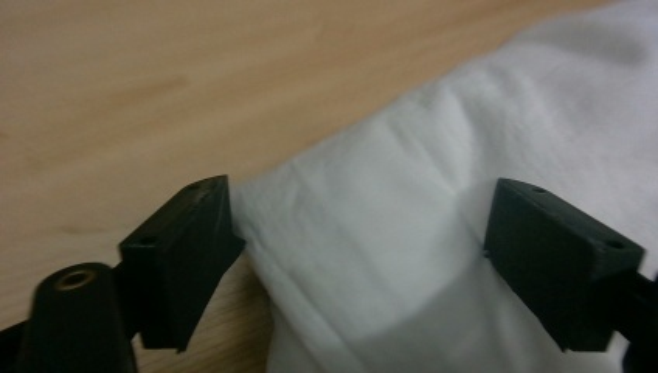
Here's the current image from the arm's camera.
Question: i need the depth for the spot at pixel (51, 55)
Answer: Roughly 14.9 centimeters

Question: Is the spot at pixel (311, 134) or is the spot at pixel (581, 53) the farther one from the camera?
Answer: The spot at pixel (581, 53)

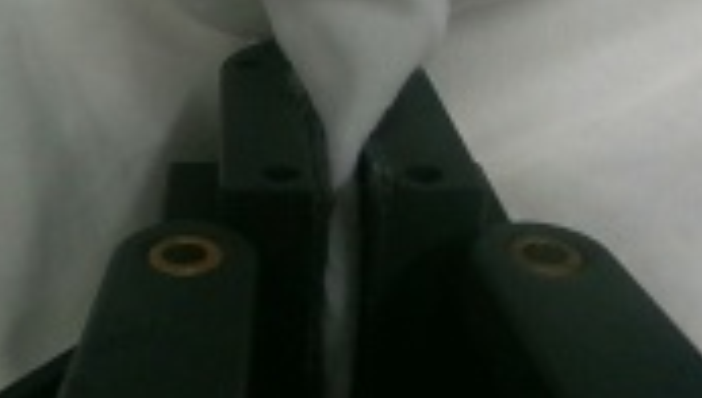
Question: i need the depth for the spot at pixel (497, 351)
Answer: Roughly 7.1 centimeters

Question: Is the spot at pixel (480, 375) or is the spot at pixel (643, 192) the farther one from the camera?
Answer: The spot at pixel (643, 192)

